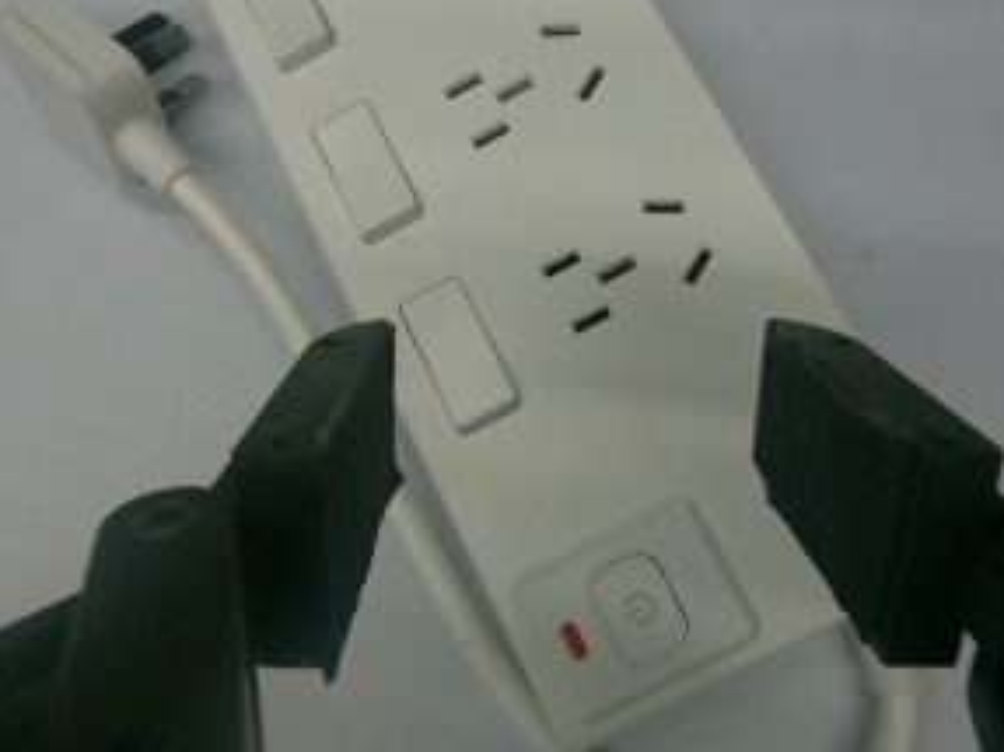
If a cover slid in from the right edge of the image, would the white rectangular plastic power strip be hidden before or after the plug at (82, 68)?
(1) before
(2) after
(1)
True or false: from the camera, it is false that the plug is right of the white rectangular plastic power strip?
(1) false
(2) true
(2)
